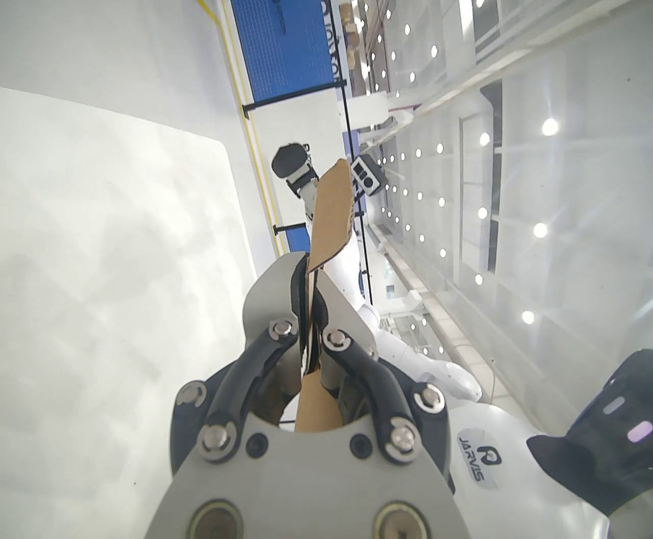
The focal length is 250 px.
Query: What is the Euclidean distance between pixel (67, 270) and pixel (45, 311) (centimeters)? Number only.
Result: 4.5
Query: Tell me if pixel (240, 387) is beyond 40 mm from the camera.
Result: yes
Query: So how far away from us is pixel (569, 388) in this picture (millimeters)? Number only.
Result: 3249
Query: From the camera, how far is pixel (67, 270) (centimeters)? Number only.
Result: 23.3
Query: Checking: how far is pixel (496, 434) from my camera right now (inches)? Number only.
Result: 15.5
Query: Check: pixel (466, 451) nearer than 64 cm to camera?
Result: yes
